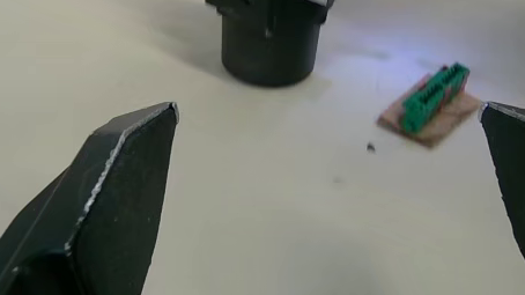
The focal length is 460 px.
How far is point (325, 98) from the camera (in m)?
0.208
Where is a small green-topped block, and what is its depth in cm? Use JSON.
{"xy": [448, 83], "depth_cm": 21.1}
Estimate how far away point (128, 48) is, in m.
0.221
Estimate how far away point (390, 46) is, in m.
0.248
